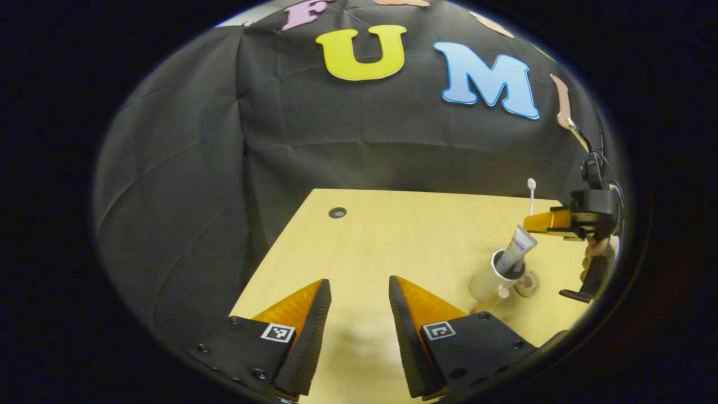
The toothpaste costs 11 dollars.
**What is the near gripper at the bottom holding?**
Nothing, its jaws are open and empty.

**Work out how far the cup at (494, 278) is from the desk at (404, 235). Write numbers in words.**
Twenty-six centimetres.

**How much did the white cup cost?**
Can't tell from the photo.

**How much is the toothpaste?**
11 dollars

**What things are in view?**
A light wooden table, a white cup with a tube in it, a toothbrush, robot grippers, and colorful letters on a black curtain.

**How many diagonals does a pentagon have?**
A pentagon has five diagonals.

**Say the depth of the spot at pixel (492, 186). Write numbers in words.**
Fifty-eight centimetres.

